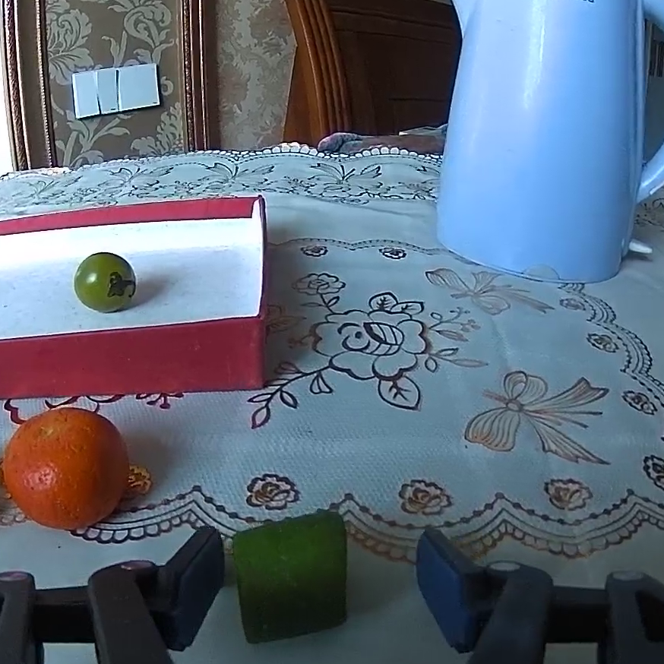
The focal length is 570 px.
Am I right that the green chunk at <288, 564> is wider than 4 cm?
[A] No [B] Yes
[A] No
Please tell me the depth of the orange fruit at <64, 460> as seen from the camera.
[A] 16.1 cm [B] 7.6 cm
[A] 16.1 cm
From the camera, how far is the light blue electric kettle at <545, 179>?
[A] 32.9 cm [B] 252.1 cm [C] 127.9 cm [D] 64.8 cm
[A] 32.9 cm
